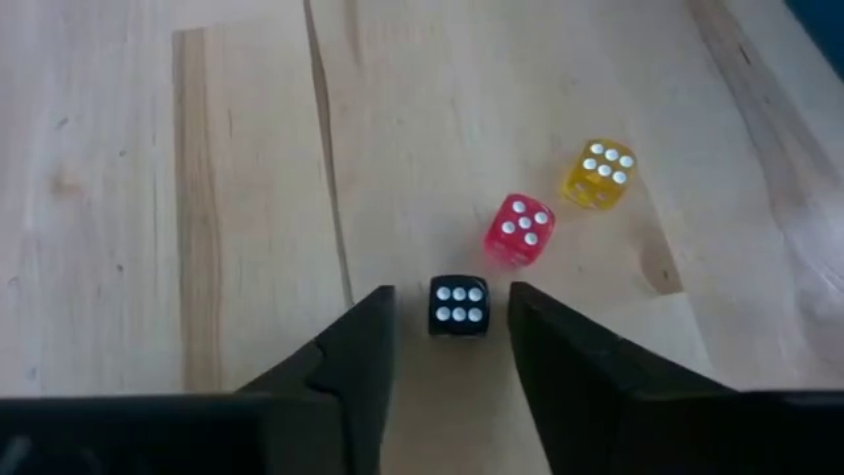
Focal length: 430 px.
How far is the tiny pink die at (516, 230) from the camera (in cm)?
10.6
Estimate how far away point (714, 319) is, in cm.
10.9
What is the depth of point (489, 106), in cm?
12.7
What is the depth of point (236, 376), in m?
0.108
